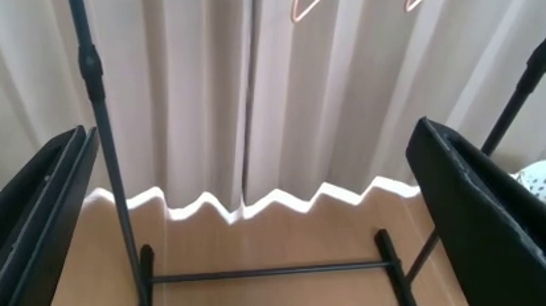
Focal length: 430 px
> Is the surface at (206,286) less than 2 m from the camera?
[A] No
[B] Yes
B
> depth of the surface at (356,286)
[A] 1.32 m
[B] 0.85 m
A
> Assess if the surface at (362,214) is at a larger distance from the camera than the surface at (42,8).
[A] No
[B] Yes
B
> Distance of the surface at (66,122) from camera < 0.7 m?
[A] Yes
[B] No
B
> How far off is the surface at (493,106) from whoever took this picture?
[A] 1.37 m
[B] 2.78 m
A
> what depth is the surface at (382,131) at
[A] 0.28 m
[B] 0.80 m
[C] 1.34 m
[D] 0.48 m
C
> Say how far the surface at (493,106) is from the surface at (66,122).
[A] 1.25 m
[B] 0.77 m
A
